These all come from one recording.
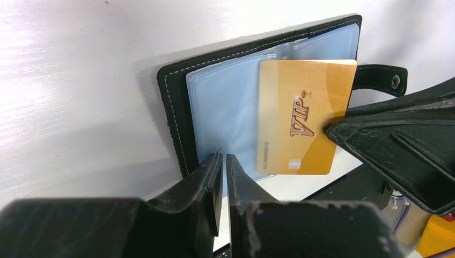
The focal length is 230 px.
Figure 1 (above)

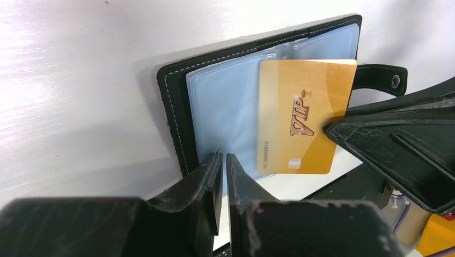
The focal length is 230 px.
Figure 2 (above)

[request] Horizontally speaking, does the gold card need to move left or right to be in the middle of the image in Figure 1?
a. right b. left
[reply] b
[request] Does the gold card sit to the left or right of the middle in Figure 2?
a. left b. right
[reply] b
